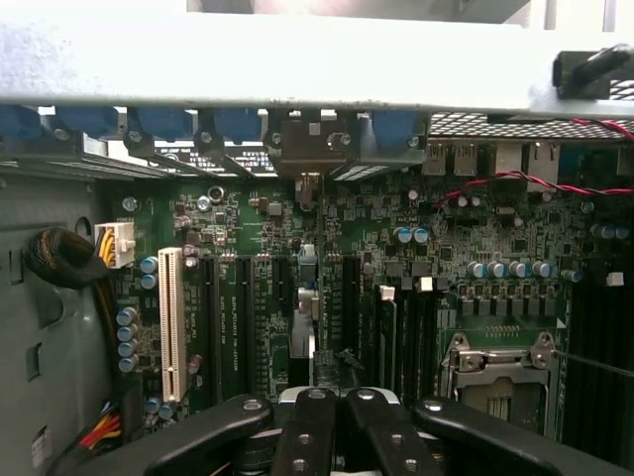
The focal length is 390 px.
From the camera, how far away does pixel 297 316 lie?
173 mm

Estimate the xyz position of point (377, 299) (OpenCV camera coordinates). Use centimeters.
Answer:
(3.6, 3.4, 22.9)

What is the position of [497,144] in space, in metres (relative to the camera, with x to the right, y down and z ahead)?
(0.093, -0.051, 0.199)

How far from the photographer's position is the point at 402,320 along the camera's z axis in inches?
8.99

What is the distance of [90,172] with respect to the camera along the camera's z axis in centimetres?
16.5

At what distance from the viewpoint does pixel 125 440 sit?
20.9 centimetres

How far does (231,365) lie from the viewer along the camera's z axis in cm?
23.0

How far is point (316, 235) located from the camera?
227 millimetres

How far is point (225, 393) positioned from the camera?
0.231 metres

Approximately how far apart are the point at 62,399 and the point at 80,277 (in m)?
0.065

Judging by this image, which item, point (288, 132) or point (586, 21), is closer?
point (288, 132)

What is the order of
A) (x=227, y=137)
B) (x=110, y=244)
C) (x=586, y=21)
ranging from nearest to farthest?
(x=227, y=137)
(x=110, y=244)
(x=586, y=21)

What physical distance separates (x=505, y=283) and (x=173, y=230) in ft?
0.656

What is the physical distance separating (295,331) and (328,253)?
7.2 cm

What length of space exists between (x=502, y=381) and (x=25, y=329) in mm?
254

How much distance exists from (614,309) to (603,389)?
0.052 metres

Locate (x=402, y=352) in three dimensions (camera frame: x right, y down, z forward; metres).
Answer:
(0.052, 0.066, 0.233)

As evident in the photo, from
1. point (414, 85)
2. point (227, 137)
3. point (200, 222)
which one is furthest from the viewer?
point (200, 222)

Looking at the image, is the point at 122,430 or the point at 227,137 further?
the point at 122,430

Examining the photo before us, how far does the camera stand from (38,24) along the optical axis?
6.9cm

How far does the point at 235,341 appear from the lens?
0.229m

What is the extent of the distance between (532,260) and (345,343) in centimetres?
12.5

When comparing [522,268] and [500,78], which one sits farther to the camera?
[522,268]
